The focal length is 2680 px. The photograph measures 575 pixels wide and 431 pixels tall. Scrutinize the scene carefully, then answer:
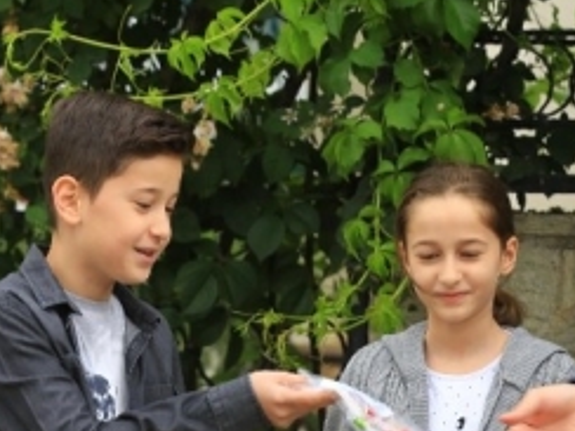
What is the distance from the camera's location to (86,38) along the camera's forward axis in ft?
18.1

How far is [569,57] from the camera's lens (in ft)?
18.1

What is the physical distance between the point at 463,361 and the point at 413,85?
29.2 inches

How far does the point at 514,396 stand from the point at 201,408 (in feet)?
2.03

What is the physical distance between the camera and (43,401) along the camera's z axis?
4102mm

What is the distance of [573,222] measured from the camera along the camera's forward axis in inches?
206

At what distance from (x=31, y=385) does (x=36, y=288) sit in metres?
0.18

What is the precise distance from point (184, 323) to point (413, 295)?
0.55 metres

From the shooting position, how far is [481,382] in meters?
4.49

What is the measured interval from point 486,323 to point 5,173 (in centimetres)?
145

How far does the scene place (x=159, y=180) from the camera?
4.28 m

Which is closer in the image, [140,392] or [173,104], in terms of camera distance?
[140,392]

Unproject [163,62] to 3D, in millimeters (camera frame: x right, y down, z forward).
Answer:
(-257, -319, 5626)

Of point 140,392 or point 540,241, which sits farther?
point 540,241

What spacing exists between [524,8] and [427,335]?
1090mm

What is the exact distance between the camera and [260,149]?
547 centimetres

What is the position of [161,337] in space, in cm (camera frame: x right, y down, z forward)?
(-21, 20, 442)

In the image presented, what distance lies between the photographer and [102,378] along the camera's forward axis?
4286 millimetres

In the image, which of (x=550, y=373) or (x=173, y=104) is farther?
(x=173, y=104)

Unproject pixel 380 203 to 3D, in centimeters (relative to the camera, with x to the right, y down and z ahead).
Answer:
(18, -2, 512)

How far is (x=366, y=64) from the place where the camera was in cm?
504
